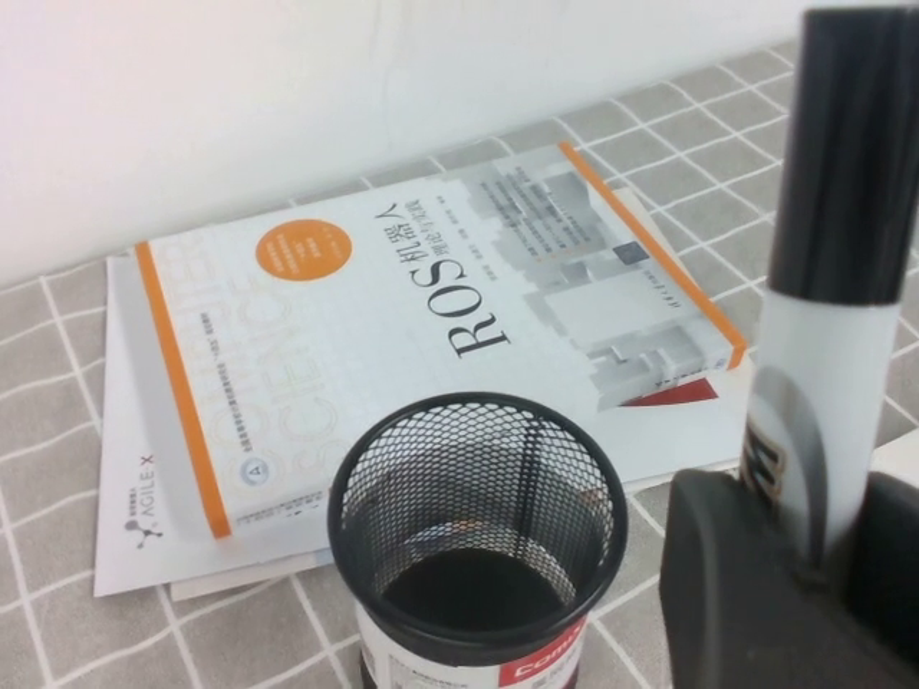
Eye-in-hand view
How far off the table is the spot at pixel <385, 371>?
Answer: 1.7 centimeters
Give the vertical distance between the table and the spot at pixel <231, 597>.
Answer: 0.0 centimeters
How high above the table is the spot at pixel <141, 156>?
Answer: 5.4 centimeters
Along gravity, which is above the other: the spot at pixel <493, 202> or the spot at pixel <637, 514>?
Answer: the spot at pixel <493, 202>
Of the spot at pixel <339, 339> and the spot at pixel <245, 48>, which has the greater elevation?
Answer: the spot at pixel <245, 48>
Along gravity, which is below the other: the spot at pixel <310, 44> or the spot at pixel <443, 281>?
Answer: the spot at pixel <443, 281>
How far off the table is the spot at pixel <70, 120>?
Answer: 8.6 centimeters
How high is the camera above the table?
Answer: 32.7 centimeters
